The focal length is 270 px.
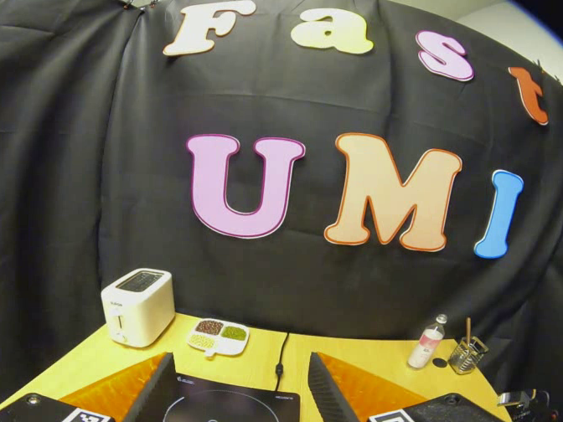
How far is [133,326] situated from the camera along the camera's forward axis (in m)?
0.474

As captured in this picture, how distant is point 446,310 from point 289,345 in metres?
0.474

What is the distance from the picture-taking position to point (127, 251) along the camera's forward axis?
67.3cm

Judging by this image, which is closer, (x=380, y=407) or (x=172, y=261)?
(x=380, y=407)

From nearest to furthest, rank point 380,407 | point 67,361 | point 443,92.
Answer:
1. point 380,407
2. point 67,361
3. point 443,92

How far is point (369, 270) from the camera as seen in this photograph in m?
0.644

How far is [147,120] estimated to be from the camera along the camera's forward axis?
0.650m

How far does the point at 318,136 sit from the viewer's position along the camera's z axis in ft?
2.034

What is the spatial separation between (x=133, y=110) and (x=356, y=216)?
0.697 m

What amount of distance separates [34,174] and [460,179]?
43.57 inches

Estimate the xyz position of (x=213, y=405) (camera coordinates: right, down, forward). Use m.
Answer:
(-0.105, 0.377, 0.333)

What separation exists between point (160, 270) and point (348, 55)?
33.21 inches

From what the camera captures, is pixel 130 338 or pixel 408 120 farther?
pixel 408 120

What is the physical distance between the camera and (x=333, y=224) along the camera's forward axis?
638mm

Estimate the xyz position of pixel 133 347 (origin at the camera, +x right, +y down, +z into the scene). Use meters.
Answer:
(-0.350, 0.371, 0.492)

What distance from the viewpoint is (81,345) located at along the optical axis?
434 millimetres

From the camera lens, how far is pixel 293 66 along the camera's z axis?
0.606 meters

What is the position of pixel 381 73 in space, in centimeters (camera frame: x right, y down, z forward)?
(26.9, -40.7, 57.4)

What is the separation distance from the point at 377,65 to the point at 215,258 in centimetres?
72.5

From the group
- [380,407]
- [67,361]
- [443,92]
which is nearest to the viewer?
[380,407]

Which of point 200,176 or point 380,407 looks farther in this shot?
point 200,176

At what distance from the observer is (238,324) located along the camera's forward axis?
0.670m

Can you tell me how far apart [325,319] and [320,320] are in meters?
0.014
